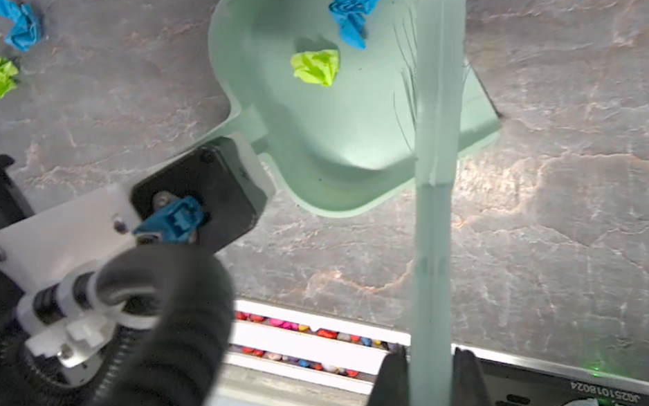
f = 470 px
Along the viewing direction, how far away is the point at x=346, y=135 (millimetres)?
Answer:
About 298 mm
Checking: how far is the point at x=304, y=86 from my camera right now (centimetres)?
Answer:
About 29.4 cm
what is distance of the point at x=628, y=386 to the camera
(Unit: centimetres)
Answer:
About 30.0 cm
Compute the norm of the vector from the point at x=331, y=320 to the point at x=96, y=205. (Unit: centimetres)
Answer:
About 22.0 cm
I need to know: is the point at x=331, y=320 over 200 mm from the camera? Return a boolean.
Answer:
True
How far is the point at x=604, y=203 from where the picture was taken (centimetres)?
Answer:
About 25.3 cm
